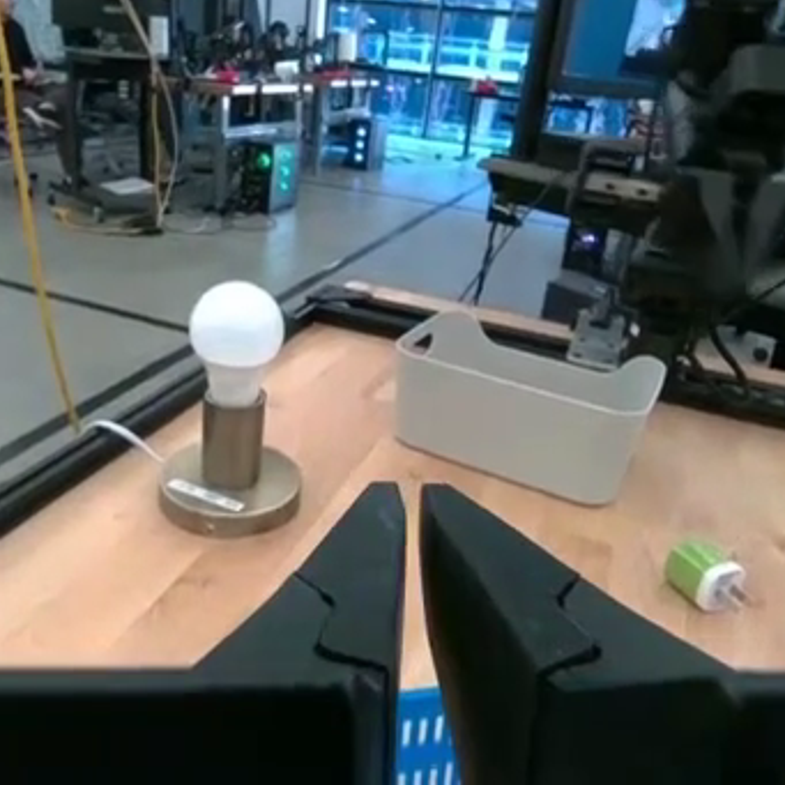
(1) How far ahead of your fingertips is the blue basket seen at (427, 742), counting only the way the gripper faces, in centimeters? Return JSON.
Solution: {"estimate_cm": 14.0}
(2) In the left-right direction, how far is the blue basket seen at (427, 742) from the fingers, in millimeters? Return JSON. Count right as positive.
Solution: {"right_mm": 26}
